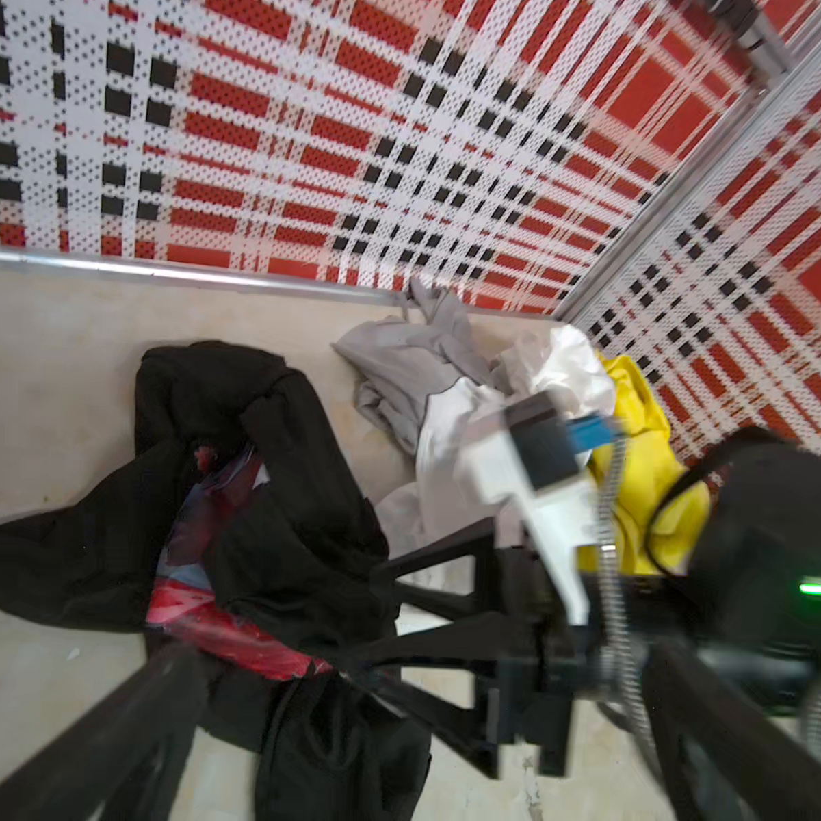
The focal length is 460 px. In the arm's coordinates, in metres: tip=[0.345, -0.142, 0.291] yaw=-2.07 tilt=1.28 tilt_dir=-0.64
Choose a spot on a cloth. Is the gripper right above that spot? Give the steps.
Cloth: pixel (89, 548)
Going straight down, the gripper lands: below the image
Offset right in the image ≈ -0.120 m
Offset up in the image ≈ 0.127 m
Image right, in the arm's axes = (cos(yaw), sin(yaw)) = (cos(-2.07), sin(-2.07)) = (-0.479, -0.878)
Image up, in the arm's axes = (-sin(yaw), cos(yaw)) = (0.878, -0.479)
Move = offset right × image right + offset up × image up = -0.120 × (-0.479, -0.878) + 0.127 × (0.878, -0.479) = (0.169, 0.045) m
New position = tip + move = (0.345, -0.142) + (0.169, 0.045) = (0.514, -0.097) m
Distance to move = √(0.169² + 0.045²) = 0.175 m
Lined up (within 0.02 m)? 0.175 ≥ 0.02, so no
